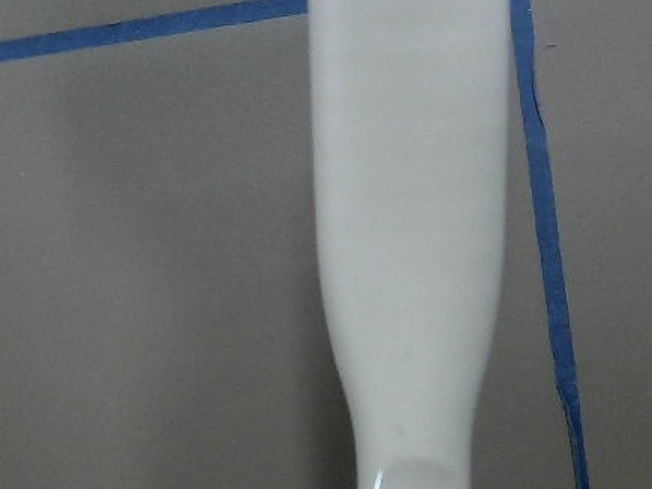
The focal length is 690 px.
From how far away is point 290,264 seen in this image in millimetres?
332

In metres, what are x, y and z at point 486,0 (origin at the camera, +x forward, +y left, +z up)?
(0.116, -0.027, 0.041)

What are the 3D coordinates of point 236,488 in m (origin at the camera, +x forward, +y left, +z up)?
(0.336, 0.043, -0.118)

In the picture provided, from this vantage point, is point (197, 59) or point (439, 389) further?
point (197, 59)

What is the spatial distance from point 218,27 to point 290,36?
1.37 inches

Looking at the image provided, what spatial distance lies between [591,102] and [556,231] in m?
0.061

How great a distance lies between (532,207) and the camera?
32.0 cm

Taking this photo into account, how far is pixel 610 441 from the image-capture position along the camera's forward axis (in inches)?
12.56

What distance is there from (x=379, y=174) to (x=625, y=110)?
243 millimetres

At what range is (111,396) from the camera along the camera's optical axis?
0.342 meters

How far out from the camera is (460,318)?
0.384ft

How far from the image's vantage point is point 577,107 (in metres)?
0.317

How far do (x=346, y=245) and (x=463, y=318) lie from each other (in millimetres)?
24

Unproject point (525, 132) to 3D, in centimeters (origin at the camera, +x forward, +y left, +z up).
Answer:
(32.0, -9.3, 5.2)

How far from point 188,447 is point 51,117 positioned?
17.3 centimetres

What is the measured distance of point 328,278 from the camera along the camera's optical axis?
121mm

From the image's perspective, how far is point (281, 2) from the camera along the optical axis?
0.329m

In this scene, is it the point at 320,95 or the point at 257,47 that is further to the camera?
the point at 257,47

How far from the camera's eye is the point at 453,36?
114mm

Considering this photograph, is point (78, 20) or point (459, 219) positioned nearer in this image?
point (459, 219)

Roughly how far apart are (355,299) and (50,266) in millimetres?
264
